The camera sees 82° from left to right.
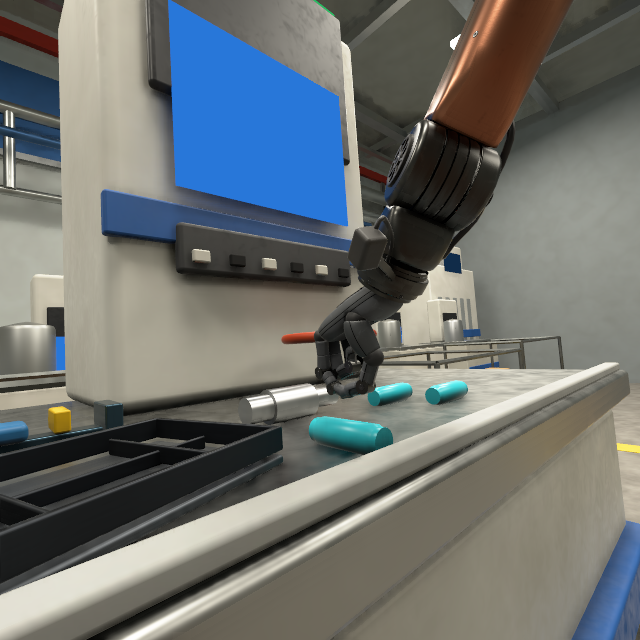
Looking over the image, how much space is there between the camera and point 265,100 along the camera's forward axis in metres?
0.873

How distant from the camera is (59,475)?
12.53 inches

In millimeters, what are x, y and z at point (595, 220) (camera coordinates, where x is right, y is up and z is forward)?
(4662, 1684, 6219)

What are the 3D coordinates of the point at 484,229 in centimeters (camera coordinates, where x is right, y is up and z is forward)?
(340.2, 187.2, 760.1)

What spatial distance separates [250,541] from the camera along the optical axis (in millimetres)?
184

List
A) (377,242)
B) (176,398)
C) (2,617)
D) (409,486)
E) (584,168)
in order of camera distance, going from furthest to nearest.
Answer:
(584,168)
(176,398)
(409,486)
(377,242)
(2,617)

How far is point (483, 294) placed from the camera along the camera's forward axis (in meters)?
7.624

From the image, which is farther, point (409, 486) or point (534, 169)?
point (534, 169)

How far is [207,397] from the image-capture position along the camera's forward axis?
0.744 metres

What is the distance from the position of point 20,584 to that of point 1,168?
5274 mm

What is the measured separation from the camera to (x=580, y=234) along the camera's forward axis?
20.922ft

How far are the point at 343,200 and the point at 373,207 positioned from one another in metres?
7.602

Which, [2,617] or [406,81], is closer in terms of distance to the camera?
[2,617]

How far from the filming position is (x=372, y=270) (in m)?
0.311

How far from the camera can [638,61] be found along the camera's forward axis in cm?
599.7

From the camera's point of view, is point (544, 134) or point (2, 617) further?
point (544, 134)

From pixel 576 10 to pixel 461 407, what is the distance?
696.5 centimetres

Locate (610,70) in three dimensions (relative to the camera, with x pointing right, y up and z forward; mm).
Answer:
(4873, 4185, 6165)

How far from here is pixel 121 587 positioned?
0.146 metres

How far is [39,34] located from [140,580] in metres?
6.129

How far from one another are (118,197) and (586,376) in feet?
2.897

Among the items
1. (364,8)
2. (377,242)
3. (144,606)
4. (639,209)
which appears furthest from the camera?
(639,209)

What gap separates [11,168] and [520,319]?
7.926m
